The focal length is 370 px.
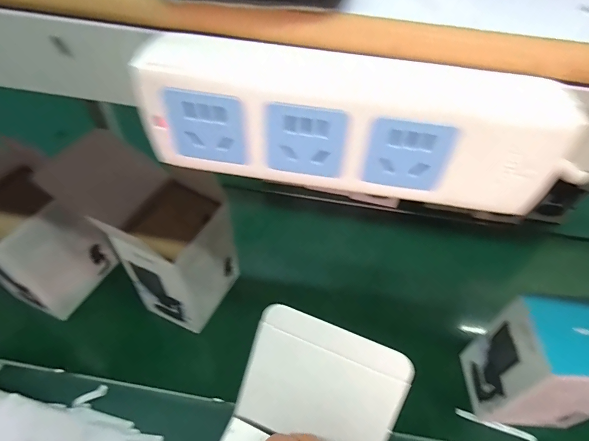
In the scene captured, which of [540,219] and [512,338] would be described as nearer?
[512,338]

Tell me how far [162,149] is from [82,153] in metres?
0.613

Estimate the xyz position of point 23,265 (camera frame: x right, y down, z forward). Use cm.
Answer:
(-43.9, 7.3, 61.2)

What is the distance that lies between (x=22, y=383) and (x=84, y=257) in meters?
0.222

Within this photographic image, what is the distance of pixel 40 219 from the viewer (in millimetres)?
592

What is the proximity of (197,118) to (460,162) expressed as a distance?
0.108 m

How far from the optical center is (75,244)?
0.659 meters

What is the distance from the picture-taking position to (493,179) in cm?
14.7

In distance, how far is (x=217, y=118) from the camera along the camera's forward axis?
0.150 metres

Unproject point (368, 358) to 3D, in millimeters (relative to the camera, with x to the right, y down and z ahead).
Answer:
(68, 127, 335)

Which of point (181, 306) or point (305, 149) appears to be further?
point (181, 306)

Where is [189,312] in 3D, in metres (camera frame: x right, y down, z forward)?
(-0.187, 0.164, 0.664)

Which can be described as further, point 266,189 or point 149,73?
point 266,189

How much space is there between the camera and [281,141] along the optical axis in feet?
0.505

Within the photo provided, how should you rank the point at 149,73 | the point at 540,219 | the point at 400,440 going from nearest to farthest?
the point at 149,73 < the point at 400,440 < the point at 540,219

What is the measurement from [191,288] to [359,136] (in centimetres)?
55.5

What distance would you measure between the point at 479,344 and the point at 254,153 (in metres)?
0.623

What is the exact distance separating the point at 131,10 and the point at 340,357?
307 millimetres

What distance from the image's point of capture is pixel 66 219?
621 millimetres

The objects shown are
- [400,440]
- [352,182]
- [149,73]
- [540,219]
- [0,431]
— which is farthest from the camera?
[540,219]

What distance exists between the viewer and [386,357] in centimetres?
33.0

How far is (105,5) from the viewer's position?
153mm

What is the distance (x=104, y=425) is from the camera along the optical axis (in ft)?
1.832
